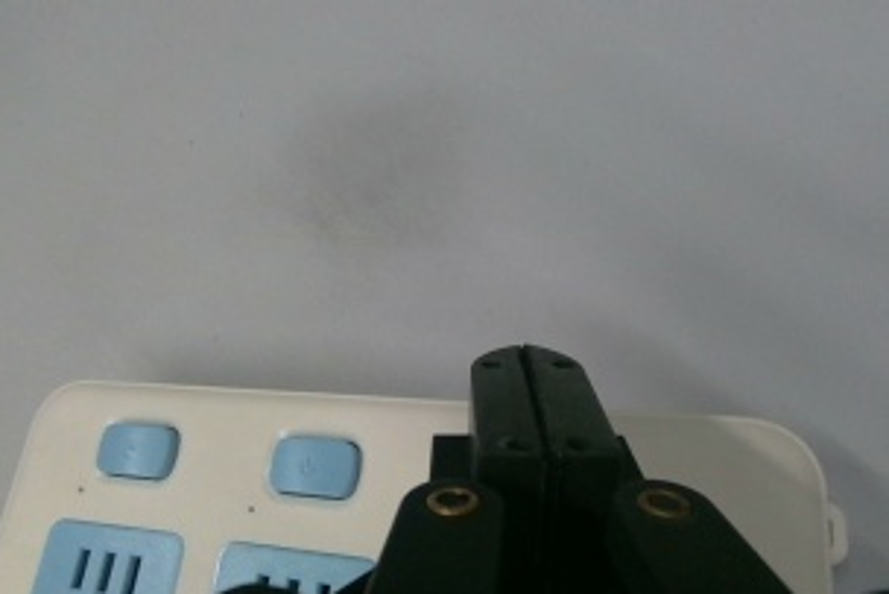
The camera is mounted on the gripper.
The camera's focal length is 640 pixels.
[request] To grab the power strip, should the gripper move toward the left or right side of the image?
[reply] Left
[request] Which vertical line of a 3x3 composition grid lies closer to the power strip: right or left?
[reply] Left
